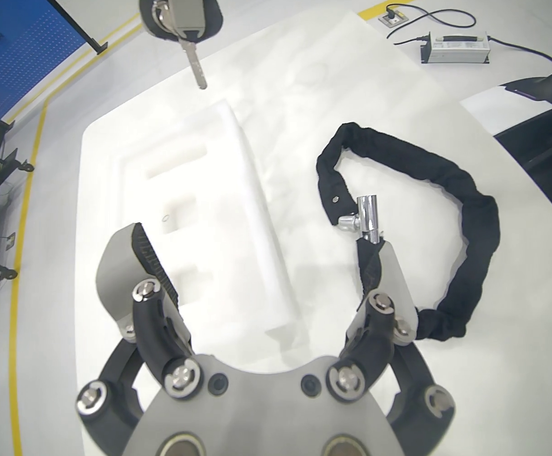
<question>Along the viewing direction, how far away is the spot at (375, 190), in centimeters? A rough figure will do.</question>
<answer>26 centimeters</answer>
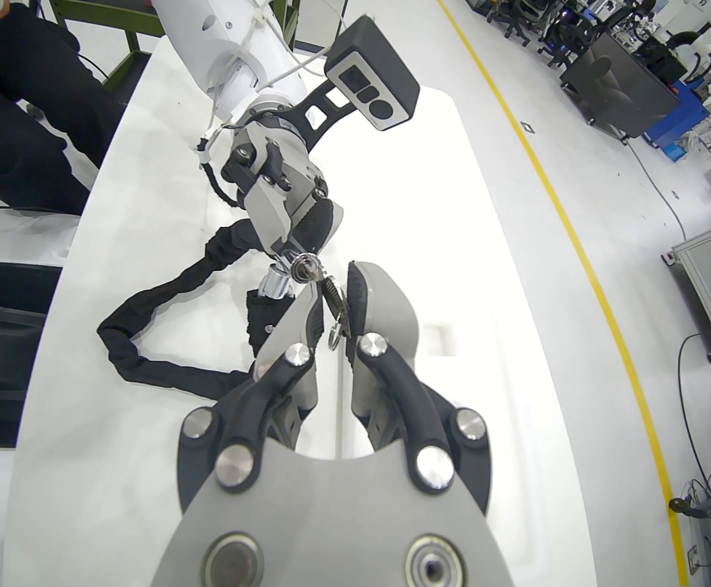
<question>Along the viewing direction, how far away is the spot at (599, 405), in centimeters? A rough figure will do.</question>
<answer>117 centimeters</answer>
